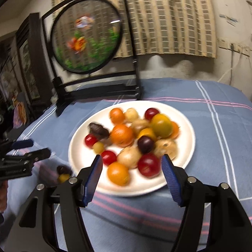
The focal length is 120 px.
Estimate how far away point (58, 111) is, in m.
0.42
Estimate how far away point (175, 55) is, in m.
0.78
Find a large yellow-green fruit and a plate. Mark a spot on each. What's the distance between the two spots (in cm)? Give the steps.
Large yellow-green fruit: pixel (161, 125), depth ≈ 19.2 cm
Plate: pixel (188, 135), depth ≈ 20.9 cm
Gap across the image ≈ 6.3 cm
Depth gap = 20.9 - 19.2 = 1.7 cm
Straight-line distance = sqrt(gap across the image^2 + depth gap^2) = sqrt(6.3^2 + 1.7^2) = 6.5 cm
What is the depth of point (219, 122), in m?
0.24
